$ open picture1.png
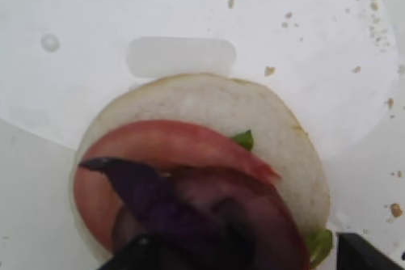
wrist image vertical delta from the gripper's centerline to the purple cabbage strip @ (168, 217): 1.5 cm up
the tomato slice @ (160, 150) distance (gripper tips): 4.6 cm
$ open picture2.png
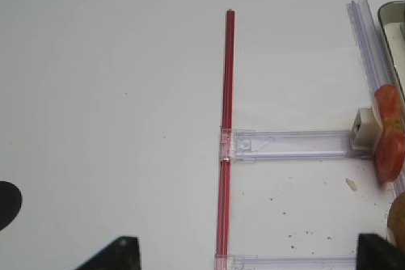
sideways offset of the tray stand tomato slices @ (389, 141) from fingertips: 12.8 cm to the right
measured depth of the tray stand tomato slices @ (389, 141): 35.0 cm
